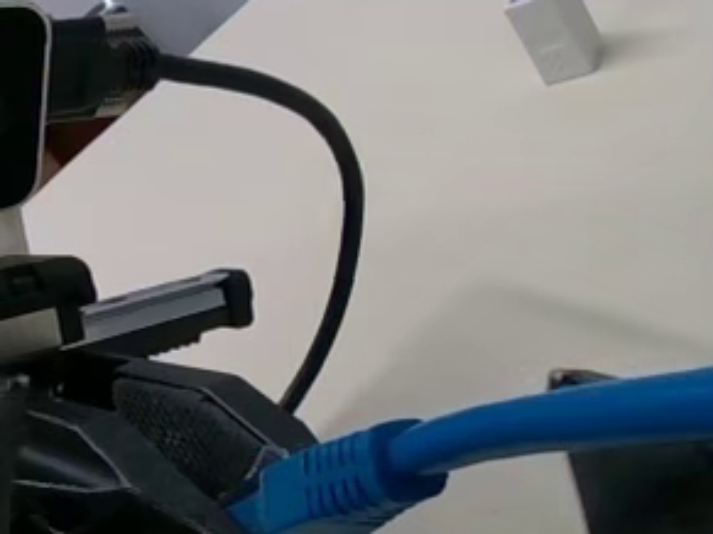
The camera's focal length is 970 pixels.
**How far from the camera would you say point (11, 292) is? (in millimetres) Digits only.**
163

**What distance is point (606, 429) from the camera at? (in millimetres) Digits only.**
76

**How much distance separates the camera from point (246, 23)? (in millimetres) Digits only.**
626

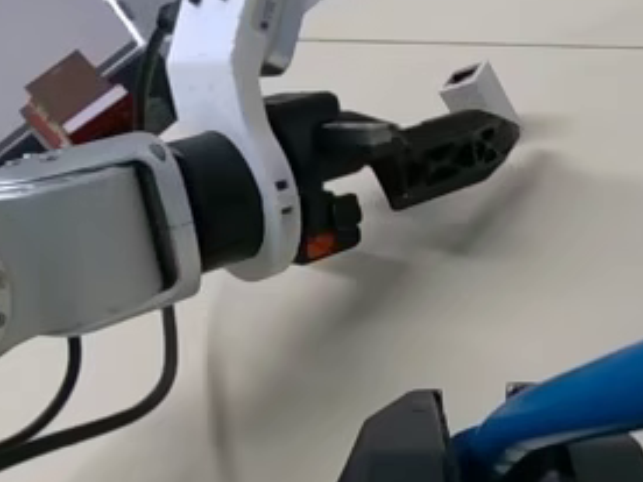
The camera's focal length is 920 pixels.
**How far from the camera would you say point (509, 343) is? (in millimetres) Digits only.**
275

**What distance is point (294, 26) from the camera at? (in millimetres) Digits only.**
329

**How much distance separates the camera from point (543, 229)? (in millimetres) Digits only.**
312

